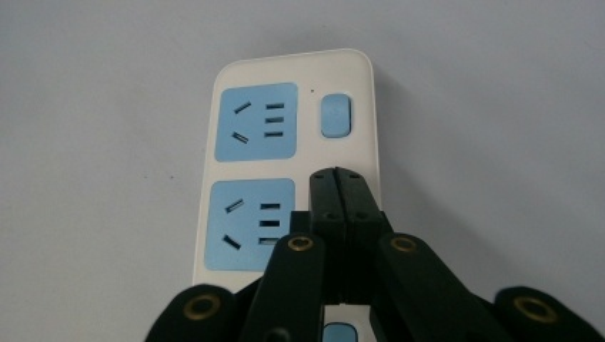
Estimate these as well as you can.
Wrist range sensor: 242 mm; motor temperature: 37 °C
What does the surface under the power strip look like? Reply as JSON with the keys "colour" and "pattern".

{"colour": "light grey", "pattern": "plain"}

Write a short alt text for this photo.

A black gripper reaches over a white power strip with blue socket panels and switches.

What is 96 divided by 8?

12

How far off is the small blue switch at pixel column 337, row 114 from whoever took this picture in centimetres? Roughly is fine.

12

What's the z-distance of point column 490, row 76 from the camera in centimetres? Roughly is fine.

14

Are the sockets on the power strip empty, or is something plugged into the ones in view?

Empty, nothing plugged in

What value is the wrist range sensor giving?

The wrist range sensor reads 242 mm.

